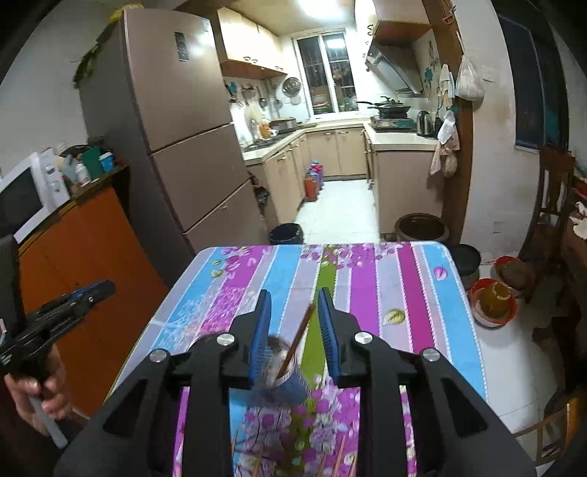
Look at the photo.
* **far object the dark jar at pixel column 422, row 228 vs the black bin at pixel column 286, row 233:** The black bin.
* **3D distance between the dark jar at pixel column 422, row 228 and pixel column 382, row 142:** 66 cm.
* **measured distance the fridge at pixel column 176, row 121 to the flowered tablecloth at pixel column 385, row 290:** 94 cm.
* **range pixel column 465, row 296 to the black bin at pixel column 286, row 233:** 144 cm.
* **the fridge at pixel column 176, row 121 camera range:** 72 cm.
